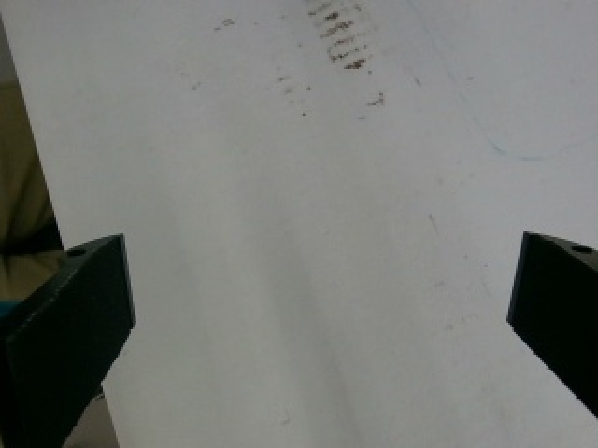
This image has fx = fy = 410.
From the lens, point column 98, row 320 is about 0.08 m away.
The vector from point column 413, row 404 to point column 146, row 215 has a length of 0.21 m.
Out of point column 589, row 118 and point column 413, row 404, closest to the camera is point column 413, row 404.
